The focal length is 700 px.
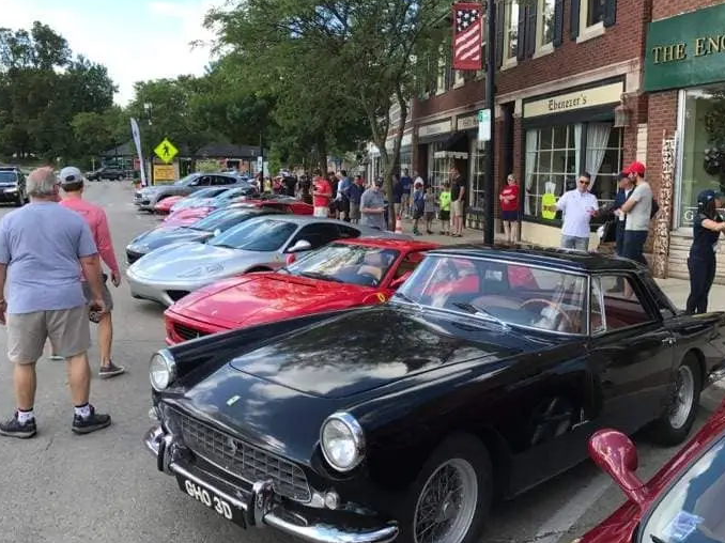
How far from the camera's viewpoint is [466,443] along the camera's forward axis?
311cm

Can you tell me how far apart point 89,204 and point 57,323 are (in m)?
1.89

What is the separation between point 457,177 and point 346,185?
11.8 feet

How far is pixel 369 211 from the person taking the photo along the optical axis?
14.4 m

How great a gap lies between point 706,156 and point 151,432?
1102cm

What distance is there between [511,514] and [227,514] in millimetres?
1588

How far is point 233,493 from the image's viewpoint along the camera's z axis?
3016 mm

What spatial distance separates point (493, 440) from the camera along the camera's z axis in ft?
10.8

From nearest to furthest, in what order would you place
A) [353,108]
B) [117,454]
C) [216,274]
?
[117,454], [216,274], [353,108]

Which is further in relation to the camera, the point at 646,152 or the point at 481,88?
the point at 481,88

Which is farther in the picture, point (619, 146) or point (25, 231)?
point (619, 146)

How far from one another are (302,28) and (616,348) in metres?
12.8

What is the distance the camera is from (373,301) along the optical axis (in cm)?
594

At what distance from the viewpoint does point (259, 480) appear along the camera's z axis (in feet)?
9.97

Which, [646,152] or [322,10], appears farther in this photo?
[322,10]

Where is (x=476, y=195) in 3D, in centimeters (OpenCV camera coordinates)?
(359, -241, 2188)

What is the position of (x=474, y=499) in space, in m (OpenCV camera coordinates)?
(0.51, 1.05, 3.23)

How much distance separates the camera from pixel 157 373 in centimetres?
375

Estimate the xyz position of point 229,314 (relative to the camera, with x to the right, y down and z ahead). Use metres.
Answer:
(-1.06, 0.35, 5.57)

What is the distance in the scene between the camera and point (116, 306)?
29.5 feet

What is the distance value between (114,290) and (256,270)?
10.3 ft

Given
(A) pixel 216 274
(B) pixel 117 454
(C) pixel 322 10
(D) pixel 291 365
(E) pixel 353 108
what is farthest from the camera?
(E) pixel 353 108

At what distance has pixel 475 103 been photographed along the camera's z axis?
20.9 m
